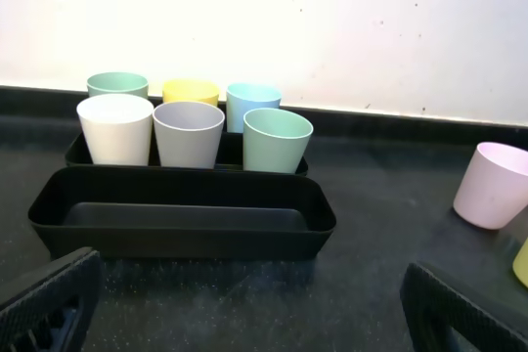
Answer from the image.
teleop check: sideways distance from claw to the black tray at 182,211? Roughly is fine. left by 0.07 metres
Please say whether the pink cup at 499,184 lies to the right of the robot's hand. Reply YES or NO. YES
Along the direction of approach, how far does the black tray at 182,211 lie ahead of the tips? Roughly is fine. about 0.21 metres
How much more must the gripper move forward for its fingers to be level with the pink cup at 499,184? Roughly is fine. about 0.26 metres
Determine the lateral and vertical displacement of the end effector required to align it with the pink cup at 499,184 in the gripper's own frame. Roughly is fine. right by 0.28 metres, down by 0.09 metres
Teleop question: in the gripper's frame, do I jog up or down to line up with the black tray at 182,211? down
